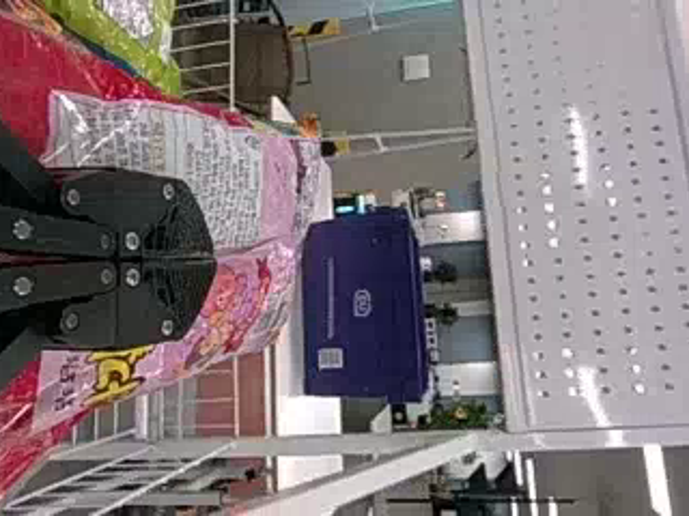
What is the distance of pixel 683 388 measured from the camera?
364 mm

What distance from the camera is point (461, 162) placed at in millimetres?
2435

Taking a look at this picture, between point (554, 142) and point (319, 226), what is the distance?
997 millimetres

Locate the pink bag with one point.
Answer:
(175, 155)

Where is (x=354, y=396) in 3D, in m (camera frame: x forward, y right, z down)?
(1.253, 0.027, 0.372)

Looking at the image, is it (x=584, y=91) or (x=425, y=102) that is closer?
(x=584, y=91)

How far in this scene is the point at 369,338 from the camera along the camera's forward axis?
1.27m

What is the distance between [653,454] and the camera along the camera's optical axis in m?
3.31

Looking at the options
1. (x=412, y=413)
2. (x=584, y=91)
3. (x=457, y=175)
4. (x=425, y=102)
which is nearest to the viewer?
(x=584, y=91)

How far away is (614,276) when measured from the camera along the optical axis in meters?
0.39

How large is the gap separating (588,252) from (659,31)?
22.3 centimetres

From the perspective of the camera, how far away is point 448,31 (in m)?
2.25

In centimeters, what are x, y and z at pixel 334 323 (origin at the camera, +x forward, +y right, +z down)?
(131.0, -2.5, 18.3)

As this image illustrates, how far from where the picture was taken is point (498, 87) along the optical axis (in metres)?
0.43

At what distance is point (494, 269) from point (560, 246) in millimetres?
62

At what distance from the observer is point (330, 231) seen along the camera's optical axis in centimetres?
136.5

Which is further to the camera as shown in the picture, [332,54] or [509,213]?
[332,54]

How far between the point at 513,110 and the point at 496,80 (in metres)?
0.04
